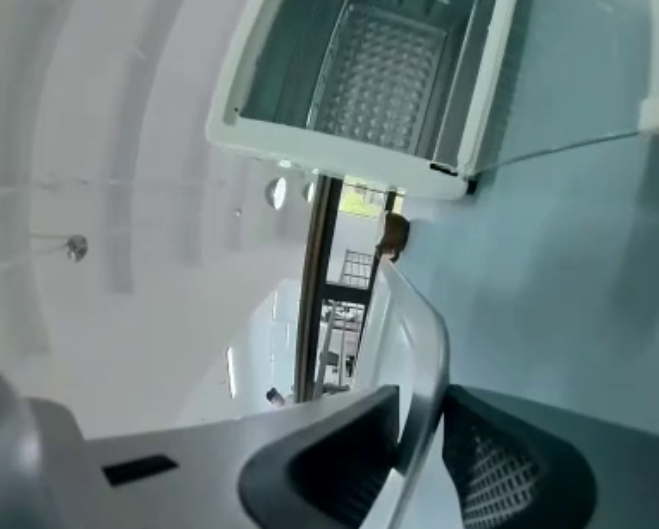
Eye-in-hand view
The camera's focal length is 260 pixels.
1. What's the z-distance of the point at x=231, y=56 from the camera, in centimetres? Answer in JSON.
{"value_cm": 20.9}
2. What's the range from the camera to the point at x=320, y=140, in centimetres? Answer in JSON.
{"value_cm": 22.4}
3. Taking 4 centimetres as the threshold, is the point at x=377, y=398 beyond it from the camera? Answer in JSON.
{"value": true}
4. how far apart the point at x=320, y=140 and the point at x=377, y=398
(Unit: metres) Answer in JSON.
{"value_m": 0.210}
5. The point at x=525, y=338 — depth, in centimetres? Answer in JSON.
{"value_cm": 13.2}
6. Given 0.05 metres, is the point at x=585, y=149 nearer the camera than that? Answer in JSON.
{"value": false}
